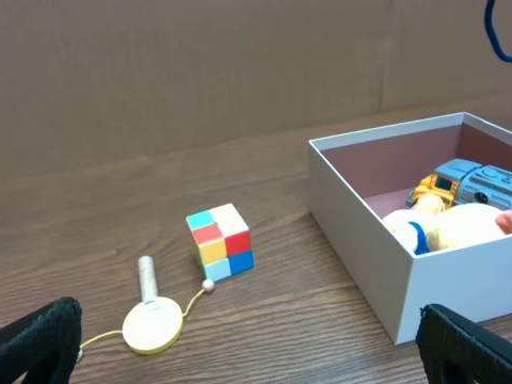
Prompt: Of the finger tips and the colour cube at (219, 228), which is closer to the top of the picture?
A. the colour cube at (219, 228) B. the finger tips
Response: A

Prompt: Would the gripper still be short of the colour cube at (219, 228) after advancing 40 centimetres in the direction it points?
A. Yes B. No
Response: B

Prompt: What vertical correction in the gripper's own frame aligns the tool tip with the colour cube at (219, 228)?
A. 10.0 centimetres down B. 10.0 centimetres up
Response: A

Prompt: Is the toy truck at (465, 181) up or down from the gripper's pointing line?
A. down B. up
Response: A

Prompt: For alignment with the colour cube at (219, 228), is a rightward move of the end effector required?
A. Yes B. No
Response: B

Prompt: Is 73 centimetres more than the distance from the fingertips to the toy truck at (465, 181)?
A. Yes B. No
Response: A

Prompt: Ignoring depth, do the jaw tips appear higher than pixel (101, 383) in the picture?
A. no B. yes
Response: B

